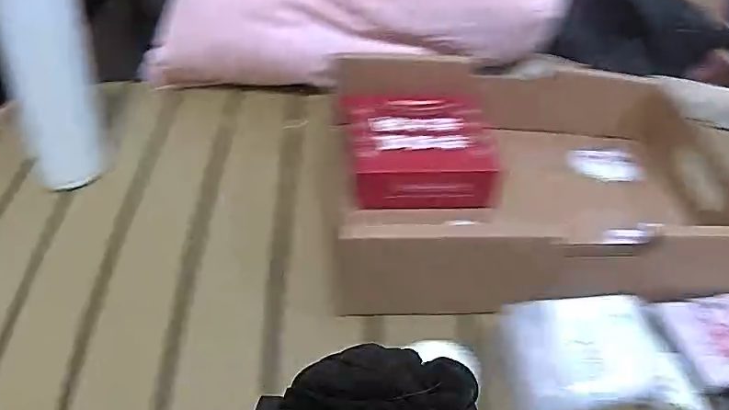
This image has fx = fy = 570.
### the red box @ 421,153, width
10.9 centimetres

